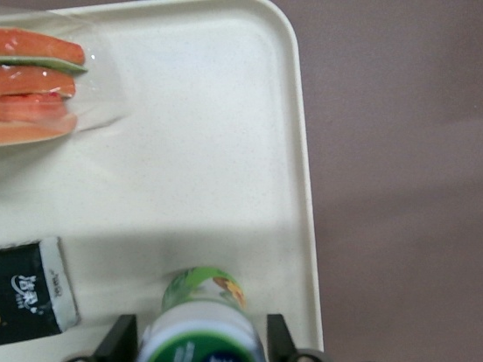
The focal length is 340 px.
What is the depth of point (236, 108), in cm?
20.0
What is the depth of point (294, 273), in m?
0.211
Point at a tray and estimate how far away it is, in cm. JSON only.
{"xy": [204, 165], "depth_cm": 20.3}
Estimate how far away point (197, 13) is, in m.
0.193
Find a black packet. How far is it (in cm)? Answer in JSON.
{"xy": [3, 296], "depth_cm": 17.7}
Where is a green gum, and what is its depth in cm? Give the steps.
Pixel: (200, 358)
Edge pixels: (141, 343), (261, 343)
Size in pixels = 261 - 141 = 120 px
Real size: about 4.7 cm
Distance = focal length * real size / size in pixels = 340 * 4.7 / 120 = 13.3 cm
